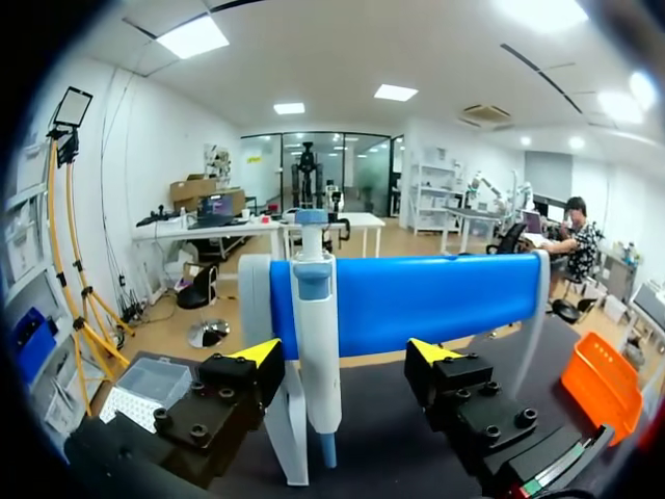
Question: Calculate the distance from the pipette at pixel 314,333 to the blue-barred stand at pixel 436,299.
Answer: 0.09 metres

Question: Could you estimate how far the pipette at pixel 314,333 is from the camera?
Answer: 0.11 metres

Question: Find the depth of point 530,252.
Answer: 1.22 metres

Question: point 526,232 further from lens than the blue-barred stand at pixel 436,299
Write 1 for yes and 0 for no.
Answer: 1

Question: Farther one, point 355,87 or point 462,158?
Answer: Point 462,158

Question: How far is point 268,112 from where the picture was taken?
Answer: 3.80 metres

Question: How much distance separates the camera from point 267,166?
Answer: 5.07 metres

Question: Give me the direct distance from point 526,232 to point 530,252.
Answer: 0.52 metres

